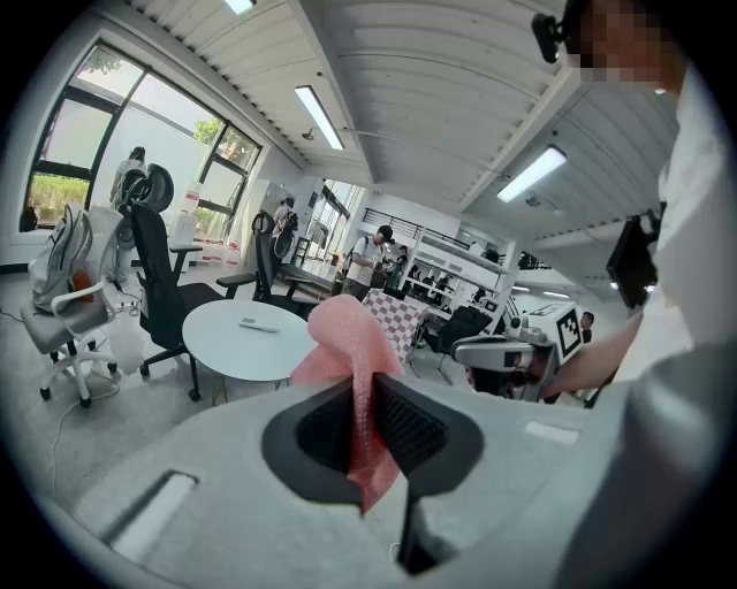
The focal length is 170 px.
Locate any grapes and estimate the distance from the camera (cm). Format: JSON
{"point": null, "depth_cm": null}
